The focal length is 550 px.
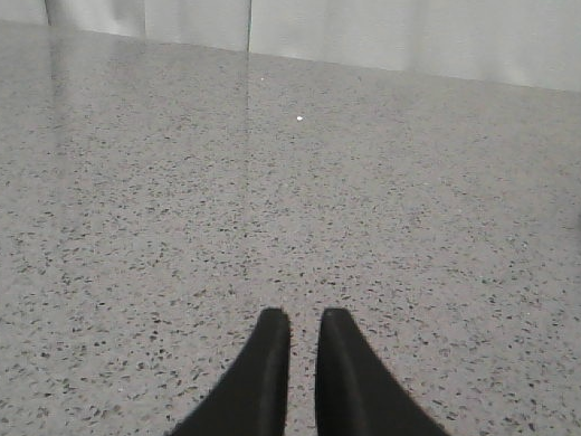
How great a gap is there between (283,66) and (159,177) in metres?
0.286

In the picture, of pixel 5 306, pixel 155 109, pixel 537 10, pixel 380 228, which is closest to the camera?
pixel 5 306

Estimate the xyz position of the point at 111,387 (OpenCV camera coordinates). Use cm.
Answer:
(-6.2, 5.8, 19.6)

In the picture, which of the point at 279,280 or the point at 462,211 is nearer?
the point at 279,280

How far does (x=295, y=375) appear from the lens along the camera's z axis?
20.7cm

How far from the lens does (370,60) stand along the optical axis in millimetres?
603

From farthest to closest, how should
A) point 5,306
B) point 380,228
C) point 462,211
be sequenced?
point 462,211
point 380,228
point 5,306

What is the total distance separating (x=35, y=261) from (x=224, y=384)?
0.200 meters

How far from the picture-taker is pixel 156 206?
1.000 ft

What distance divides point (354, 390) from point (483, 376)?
14.9 cm

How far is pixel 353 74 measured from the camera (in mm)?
573

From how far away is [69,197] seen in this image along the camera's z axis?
0.306 metres

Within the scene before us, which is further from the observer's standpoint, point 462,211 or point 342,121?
point 342,121

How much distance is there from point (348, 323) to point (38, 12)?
2.176 ft

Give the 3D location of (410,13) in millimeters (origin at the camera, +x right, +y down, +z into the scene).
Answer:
(128, -217, 576)

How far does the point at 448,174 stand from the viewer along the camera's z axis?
0.369 meters

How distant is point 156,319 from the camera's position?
227 millimetres

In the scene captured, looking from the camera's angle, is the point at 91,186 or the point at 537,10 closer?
the point at 91,186

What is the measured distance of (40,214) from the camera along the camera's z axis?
11.37 inches

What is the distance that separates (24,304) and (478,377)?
181mm

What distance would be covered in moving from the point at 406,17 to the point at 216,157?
323 millimetres

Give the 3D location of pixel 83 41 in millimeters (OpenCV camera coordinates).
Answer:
(-223, -190, 596)

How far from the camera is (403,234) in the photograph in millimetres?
299
